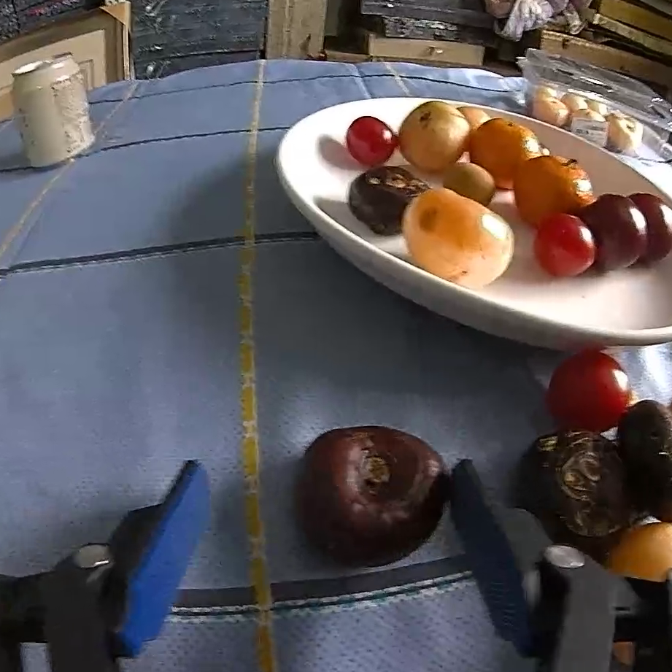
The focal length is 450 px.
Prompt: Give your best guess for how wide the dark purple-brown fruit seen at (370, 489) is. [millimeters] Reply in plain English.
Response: The breadth of the dark purple-brown fruit seen at (370, 489) is about 41mm.

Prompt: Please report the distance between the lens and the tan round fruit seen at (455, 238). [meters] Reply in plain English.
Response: The tan round fruit seen at (455, 238) has a depth from the camera of 0.159m.

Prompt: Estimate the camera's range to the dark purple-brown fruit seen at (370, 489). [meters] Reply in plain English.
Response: Measured from the camera, the dark purple-brown fruit seen at (370, 489) is 0.111m away.

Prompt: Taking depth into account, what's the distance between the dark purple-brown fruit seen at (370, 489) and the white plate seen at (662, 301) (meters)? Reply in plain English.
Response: The estimated distance from the white plate seen at (662, 301) to the dark purple-brown fruit seen at (370, 489) is 0.188m.

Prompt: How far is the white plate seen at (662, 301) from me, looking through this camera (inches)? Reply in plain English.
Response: The distance from the camera to the white plate seen at (662, 301) is 7.3in.

